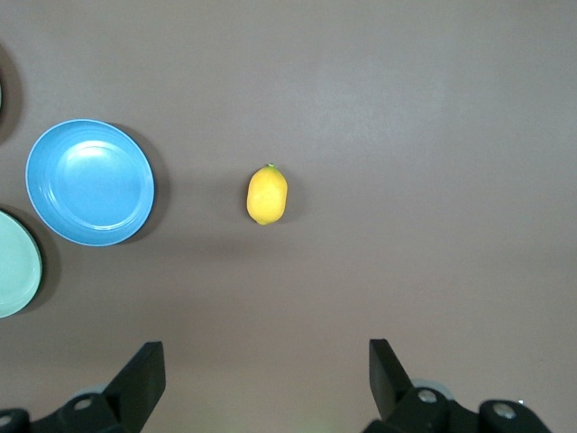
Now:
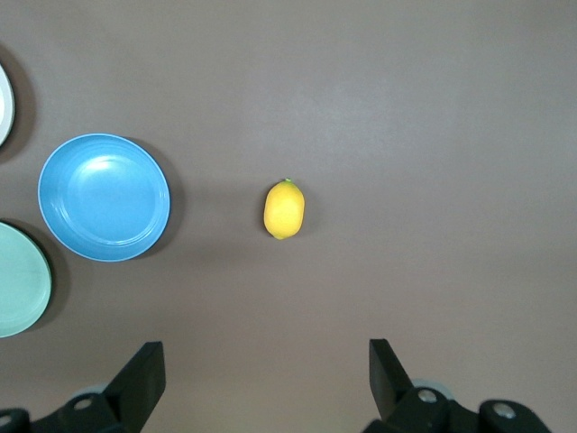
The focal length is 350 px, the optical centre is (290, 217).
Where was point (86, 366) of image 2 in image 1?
[77, 348]
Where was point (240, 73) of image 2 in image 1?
[223, 57]
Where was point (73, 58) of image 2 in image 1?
[57, 43]
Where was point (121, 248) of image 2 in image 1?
[108, 233]
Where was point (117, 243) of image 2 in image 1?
[104, 228]
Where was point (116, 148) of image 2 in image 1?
[101, 134]
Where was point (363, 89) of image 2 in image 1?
[348, 73]
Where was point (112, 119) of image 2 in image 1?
[97, 105]
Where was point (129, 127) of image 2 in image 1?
[114, 113]
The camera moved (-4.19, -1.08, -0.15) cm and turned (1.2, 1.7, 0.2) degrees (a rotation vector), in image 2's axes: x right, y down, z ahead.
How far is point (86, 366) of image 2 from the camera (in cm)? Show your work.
Match in image 1: (77, 348)
Lens distortion: small
With the camera's turn undone = (77, 348) rotated by (-1.2, -1.7, -0.2) degrees = (61, 360)
Shift in x = 61 - 86 = -25 px
Pixels from centre = 61 - 290 = -229 px
Depth = (focal length · move right - pixels from centre · move ahead) / shift = (350 · (-4.19) - (-229) · (-0.15)) / (-25) = (-1466.5 - 34.35) / (-25) = -1500.85 / (-25) = 60.0 cm
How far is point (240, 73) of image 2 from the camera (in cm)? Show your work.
Match in image 1: (223, 57)
Lens distortion: small
With the camera's turn undone = (223, 57) rotated by (-1.2, -1.7, -0.2) degrees = (212, 65)
Shift in x = 212 - 240 = -28 px
Pixels from centre = 212 - 290 = -78 px
Depth = (focal length · move right - pixels from centre · move ahead) / shift = (350 · (-4.19) - (-78) · (-0.15)) / (-28) = (-1466.5 - 11.7) / (-28) = -1478.2 / (-28) = 52.8 cm
